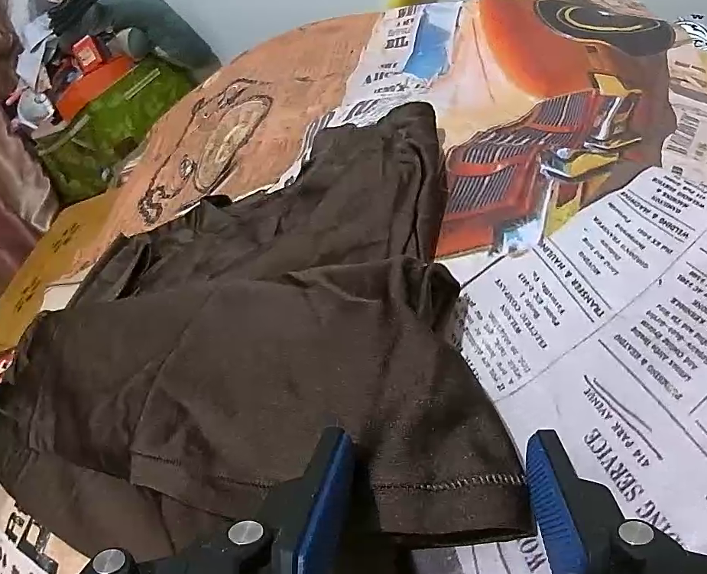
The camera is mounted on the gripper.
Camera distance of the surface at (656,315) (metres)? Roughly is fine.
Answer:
0.12 m
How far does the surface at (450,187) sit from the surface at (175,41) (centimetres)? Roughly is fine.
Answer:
158 cm
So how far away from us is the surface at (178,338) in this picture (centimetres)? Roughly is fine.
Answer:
20 cm
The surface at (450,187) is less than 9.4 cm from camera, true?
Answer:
no
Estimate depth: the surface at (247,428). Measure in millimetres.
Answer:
151 mm
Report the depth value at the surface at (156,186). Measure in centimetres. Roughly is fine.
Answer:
60 cm
